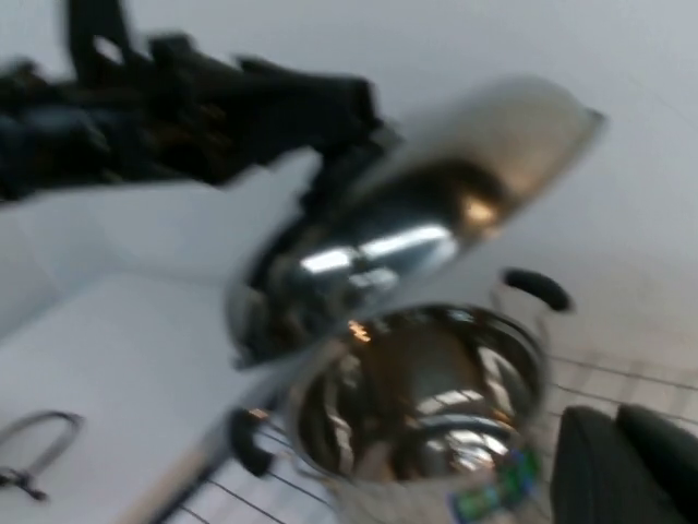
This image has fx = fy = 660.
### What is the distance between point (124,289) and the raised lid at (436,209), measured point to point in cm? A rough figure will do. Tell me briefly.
Approximately 103 cm.

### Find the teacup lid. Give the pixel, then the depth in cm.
This photo doesn't show any teacup lid.

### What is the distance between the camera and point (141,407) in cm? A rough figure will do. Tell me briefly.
Looks like 86 cm.

